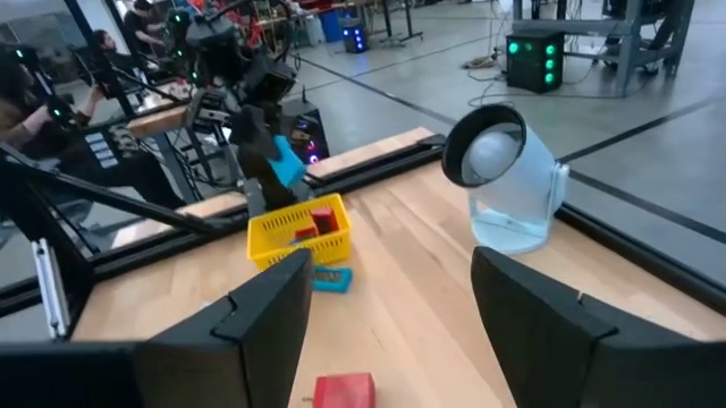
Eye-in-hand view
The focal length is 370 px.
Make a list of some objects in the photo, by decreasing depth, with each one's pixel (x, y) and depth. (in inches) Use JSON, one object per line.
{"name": "blue storage bin", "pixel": [331, 30], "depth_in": 239.6}
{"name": "black computer tower", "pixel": [354, 40], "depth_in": 232.4}
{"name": "black computer tower", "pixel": [533, 58], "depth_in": 127.8}
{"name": "gray metal workbench", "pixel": [631, 52], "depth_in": 110.1}
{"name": "red block", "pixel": [310, 232], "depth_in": 24.1}
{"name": "yellow plastic basket", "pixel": [270, 235], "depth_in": 24.0}
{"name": "red block", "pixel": [326, 222], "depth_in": 22.4}
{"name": "white desk lamp", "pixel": [515, 185], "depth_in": 16.6}

